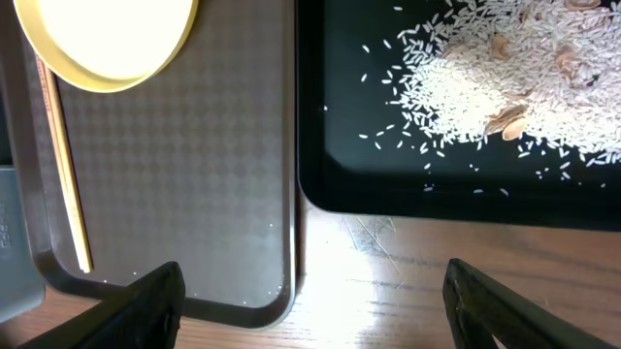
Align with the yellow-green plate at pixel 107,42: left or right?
From what I can see, left.
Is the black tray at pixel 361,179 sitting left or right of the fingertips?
That's right.
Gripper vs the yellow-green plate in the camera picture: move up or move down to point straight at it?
Go up to aim at the yellow-green plate.
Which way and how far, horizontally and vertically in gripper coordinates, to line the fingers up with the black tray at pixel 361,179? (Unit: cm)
Shift 4.1 centimeters to the right and 3.7 centimeters down.
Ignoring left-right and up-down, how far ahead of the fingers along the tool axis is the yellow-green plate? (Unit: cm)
Approx. 23.3 centimeters.
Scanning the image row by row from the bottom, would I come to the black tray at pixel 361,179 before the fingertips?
No.
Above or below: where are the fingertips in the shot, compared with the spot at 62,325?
The fingertips appear above the spot at 62,325 in the shot.
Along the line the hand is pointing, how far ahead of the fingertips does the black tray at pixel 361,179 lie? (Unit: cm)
It's 15.2 centimeters.
